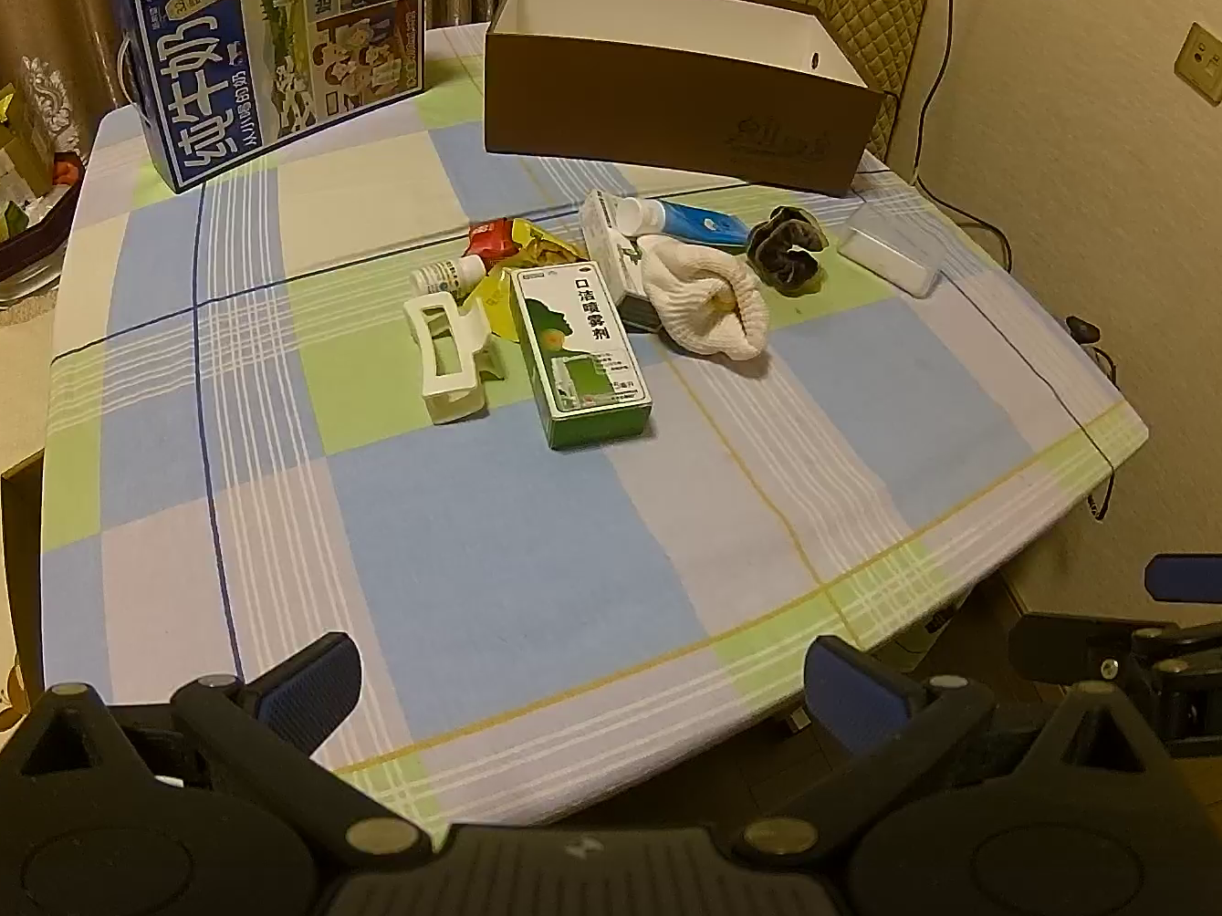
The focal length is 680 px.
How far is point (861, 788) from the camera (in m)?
0.067
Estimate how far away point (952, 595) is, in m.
0.349
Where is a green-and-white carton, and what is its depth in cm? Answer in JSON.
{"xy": [582, 349], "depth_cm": 38.1}
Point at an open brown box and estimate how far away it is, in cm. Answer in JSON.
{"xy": [673, 112], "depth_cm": 51.9}
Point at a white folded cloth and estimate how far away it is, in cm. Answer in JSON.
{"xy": [705, 299], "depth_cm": 39.7}
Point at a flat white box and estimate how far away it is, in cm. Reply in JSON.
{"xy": [611, 249], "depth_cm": 43.9}
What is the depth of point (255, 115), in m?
0.503
